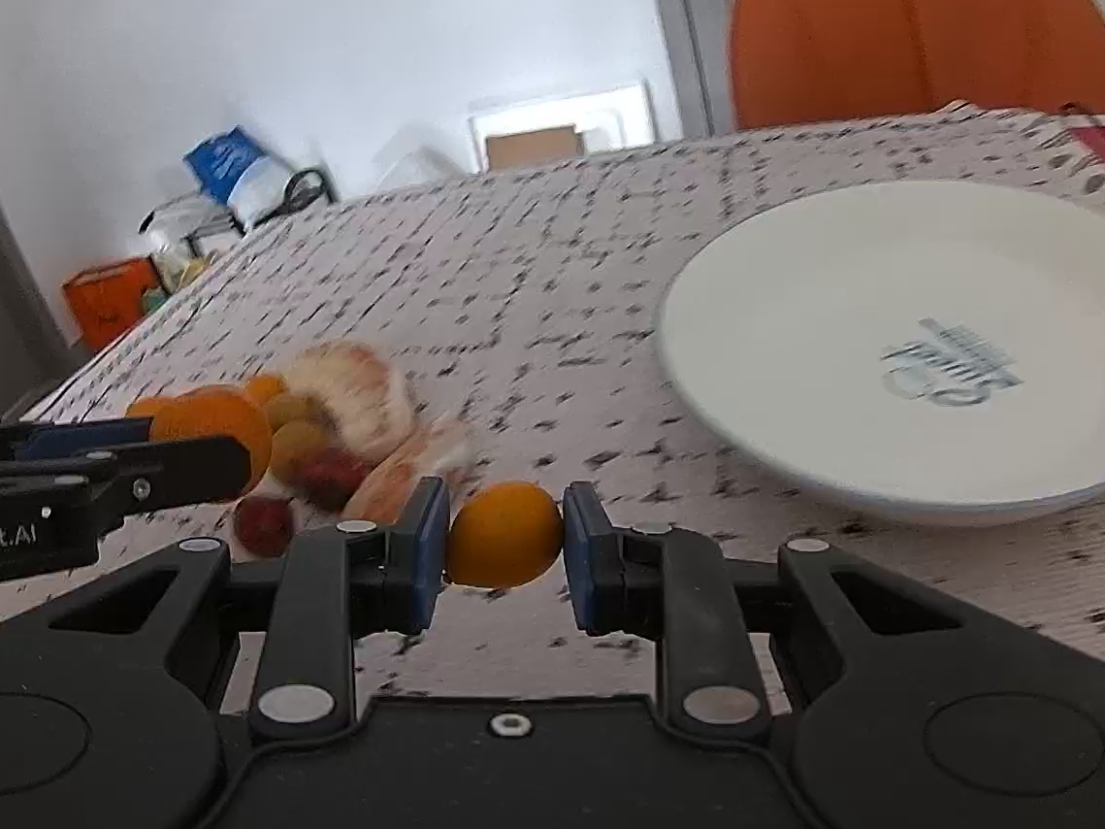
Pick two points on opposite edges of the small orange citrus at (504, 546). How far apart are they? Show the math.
True size ≈ 1.9 cm
Endpoints: (504, 482), (504, 591)
Size in the image = 591 - 482 = 109 px
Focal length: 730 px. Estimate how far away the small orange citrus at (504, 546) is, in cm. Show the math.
Distance = focal length * true size / size in the image = 730 * 1.9 / 109 = 12.7 cm
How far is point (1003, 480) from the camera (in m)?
0.178
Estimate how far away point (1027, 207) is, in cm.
25.2
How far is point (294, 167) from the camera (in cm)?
205.1
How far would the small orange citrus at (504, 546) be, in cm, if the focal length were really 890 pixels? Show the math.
Distance = focal length * true size / size in the image = 890 * 1.9 / 109 = 15.5 cm
